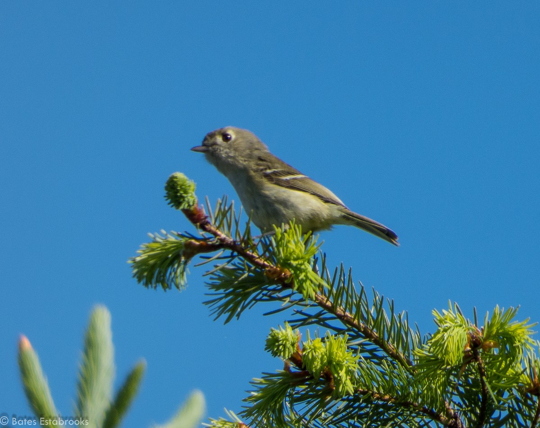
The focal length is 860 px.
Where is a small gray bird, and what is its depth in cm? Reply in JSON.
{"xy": [278, 186], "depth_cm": 40.3}
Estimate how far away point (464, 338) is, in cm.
22.1
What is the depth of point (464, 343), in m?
0.221
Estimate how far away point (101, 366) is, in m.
0.197
